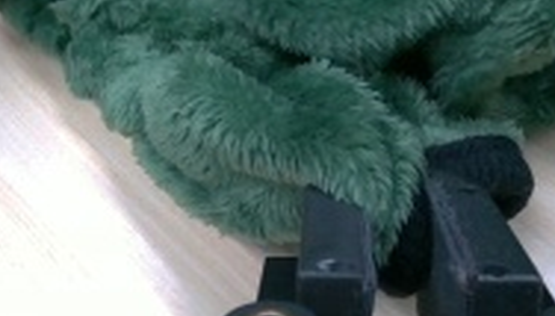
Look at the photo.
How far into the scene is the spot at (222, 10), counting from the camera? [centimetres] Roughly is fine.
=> The camera is 12 centimetres from the spot at (222, 10).
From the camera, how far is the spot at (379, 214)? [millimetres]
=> 87 millimetres, roughly.
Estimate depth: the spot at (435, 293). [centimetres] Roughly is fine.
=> I'd say 8 centimetres.
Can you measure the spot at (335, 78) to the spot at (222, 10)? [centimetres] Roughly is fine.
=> Somewhere around 4 centimetres.
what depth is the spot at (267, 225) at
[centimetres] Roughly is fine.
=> Estimated at 10 centimetres.
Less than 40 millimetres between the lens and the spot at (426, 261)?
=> no
